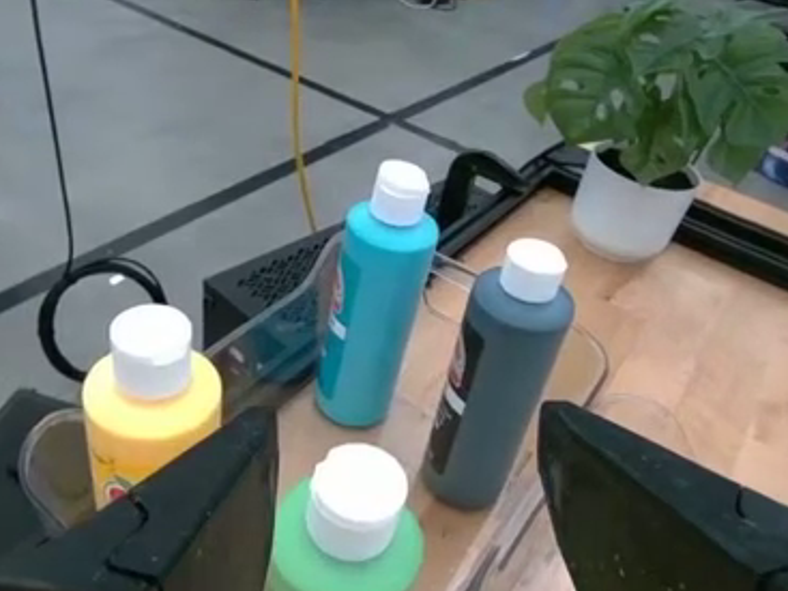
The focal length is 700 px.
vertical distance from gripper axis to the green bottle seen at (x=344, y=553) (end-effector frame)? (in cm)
7.9 cm down.

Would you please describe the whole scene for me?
Four plastic bottles with white caps, coloured yellow, green, teal and dark grey, stand on or near a light wooden surface, with clear plastic pieces around them. A leafy plant in a pot sits towards the upper right, and a grey floor with dark lines and some cables is visible behind. Two dark gripper fingers reach in from the bottom of the view.

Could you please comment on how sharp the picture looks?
The picture is slightly soft and lacks fine detail, though the main objects are still easy to make out.

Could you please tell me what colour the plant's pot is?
White.

